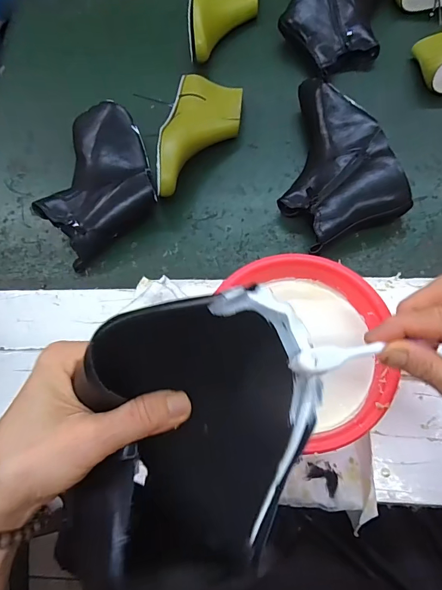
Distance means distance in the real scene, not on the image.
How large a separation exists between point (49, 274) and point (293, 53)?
1.765 ft

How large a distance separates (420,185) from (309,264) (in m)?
0.27

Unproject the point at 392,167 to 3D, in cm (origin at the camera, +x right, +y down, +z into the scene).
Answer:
(22.4, -16.6, 49.7)

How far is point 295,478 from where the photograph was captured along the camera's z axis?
1.286 ft

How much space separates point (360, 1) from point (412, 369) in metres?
0.69

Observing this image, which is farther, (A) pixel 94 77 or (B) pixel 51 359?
(A) pixel 94 77

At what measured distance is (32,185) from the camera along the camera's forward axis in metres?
0.63

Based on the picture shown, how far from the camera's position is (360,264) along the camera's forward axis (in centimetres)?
51.1

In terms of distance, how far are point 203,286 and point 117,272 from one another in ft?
0.46

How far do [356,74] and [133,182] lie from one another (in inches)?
17.29

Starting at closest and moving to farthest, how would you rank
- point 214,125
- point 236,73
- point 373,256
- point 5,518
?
point 5,518 → point 373,256 → point 214,125 → point 236,73

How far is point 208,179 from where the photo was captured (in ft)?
1.95

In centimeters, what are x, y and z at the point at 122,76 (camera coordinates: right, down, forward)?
(-17.9, -39.8, 69.6)

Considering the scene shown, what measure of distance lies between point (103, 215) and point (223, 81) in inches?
12.64

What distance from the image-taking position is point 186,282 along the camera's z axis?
48.8cm

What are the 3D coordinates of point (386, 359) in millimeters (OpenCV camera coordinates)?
(106, 41, 245)

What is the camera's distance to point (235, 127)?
592 mm

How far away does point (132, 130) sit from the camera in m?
0.61

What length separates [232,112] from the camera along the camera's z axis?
0.59m

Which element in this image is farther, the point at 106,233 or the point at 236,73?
the point at 236,73

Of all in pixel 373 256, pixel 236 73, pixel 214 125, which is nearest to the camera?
pixel 373 256

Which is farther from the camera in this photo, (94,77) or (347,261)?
(94,77)

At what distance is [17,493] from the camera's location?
0.644ft
